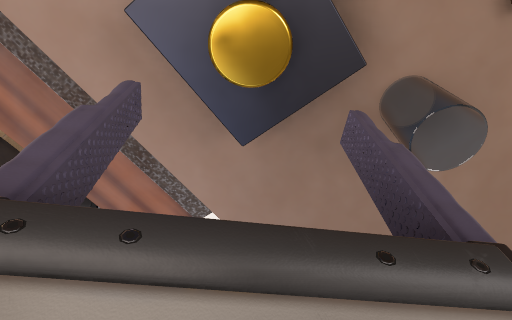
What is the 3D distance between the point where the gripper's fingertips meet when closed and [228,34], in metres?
0.090

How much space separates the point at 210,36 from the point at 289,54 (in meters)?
0.066

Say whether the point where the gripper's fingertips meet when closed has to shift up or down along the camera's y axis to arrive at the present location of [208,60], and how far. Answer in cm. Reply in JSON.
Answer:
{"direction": "up", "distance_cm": 6.4}

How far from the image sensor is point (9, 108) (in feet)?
1.338

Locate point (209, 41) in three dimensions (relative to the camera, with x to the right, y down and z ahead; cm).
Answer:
(-3.8, -9.6, 26.3)

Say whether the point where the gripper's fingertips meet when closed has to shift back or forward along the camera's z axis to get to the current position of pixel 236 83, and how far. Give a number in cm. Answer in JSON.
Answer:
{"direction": "forward", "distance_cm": 7.4}

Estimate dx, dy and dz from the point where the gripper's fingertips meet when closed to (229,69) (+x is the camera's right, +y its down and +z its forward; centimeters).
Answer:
(-1.6, -4.7, 6.8)

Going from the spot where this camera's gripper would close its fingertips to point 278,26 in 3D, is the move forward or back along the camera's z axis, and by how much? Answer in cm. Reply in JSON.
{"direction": "forward", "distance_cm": 5.0}

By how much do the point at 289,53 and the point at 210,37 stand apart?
6.5cm

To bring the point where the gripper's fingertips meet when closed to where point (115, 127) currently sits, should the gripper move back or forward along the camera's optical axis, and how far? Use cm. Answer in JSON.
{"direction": "back", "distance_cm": 4.9}

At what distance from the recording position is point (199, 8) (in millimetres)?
281

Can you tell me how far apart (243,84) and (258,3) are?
0.212ft

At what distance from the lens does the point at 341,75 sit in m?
0.313

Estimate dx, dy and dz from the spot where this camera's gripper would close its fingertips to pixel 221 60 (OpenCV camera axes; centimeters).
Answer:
(-2.2, -5.3, 6.4)

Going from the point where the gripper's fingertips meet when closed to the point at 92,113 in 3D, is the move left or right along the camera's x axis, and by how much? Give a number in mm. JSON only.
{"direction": "left", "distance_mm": 66}

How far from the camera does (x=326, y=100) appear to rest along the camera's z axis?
390 mm

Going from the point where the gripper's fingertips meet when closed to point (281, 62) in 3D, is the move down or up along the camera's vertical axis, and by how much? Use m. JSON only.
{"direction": "up", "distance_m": 0.052}

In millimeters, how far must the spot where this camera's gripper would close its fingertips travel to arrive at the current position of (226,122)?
134

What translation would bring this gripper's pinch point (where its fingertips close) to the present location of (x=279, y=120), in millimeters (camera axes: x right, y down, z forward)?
(31, -12, 131)

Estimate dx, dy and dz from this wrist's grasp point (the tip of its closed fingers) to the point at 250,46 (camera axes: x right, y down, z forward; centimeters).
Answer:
(0.2, -6.3, 5.8)
